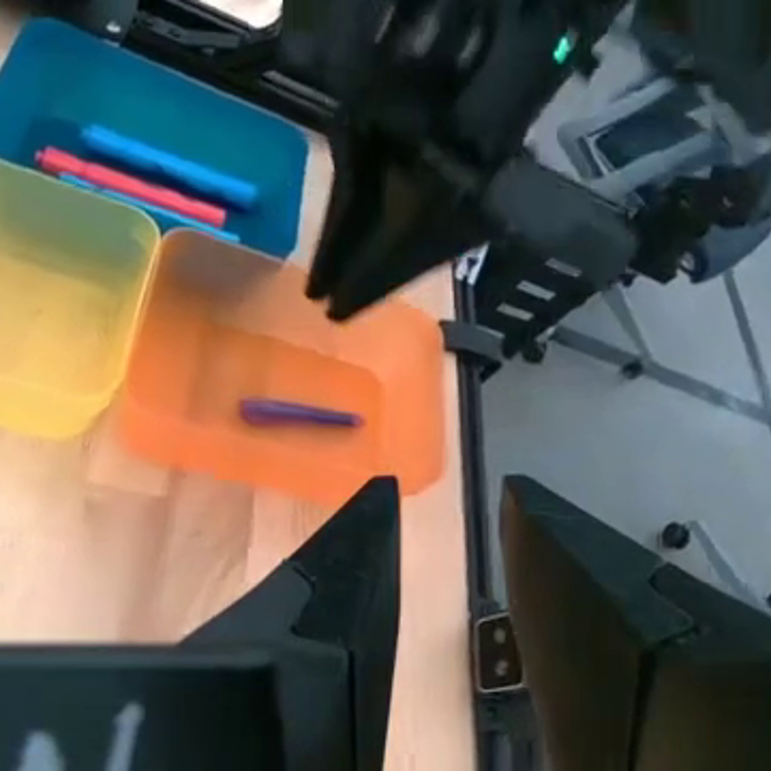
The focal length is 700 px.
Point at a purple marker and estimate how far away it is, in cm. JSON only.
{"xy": [296, 414], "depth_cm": 44.8}
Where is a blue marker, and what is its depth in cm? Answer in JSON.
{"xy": [176, 168], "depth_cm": 47.7}
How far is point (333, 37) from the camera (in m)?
0.21
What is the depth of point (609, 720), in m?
0.07
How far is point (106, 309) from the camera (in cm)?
42.2
